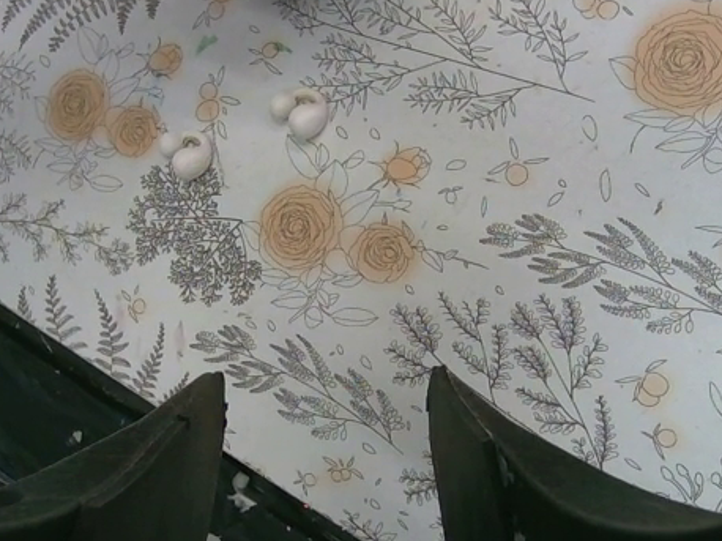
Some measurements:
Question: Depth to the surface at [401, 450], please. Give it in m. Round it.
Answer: Relative to the camera, the surface at [401, 450] sits at a depth of 0.26 meters.

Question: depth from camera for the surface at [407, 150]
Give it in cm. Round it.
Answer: In camera coordinates, the surface at [407, 150] has a depth of 28 centimeters.

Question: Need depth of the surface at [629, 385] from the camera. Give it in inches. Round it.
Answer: The surface at [629, 385] appears at a camera distance of 10 inches.

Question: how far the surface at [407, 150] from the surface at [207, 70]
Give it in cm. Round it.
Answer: The straight-line distance between the surface at [407, 150] and the surface at [207, 70] is 11 centimeters.

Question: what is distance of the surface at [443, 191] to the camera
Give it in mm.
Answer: The z-distance from the camera to the surface at [443, 191] is 270 millimeters.

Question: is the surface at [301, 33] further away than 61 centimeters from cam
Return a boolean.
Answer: false

